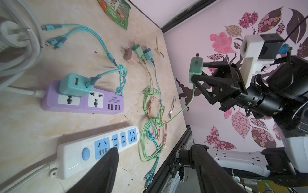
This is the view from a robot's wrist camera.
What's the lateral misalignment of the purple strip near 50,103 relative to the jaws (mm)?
left 174
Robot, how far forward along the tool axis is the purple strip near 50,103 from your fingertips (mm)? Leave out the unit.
92
